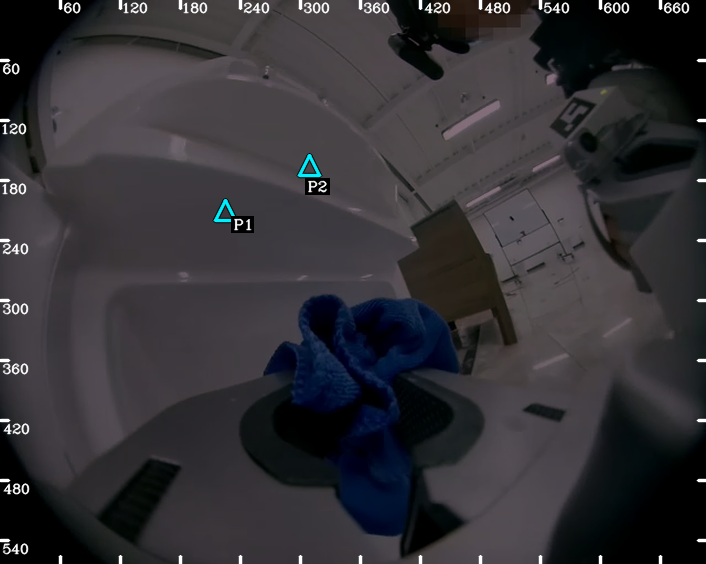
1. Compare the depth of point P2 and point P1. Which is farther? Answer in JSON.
{"value": "point P2"}
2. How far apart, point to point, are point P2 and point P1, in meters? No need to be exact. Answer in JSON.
{"value_m": 0.05}
